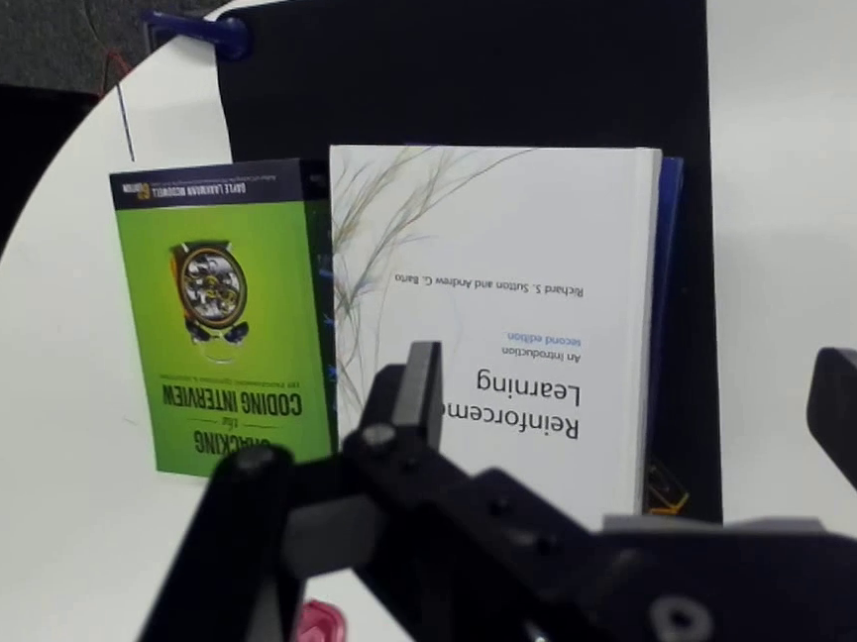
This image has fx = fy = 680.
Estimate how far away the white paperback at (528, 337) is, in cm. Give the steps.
True size ≈ 18.5 cm
Endpoints: (336, 335), (648, 339)
Size in the image = sqrt((648 - 336)^2 + (339 - 335)^2) = 312 px
Depth = focal length * true size / size in the image = 680 * 18.5 / 312 = 40.3 cm
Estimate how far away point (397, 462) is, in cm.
11.0
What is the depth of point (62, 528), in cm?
72.7
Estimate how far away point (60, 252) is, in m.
0.65
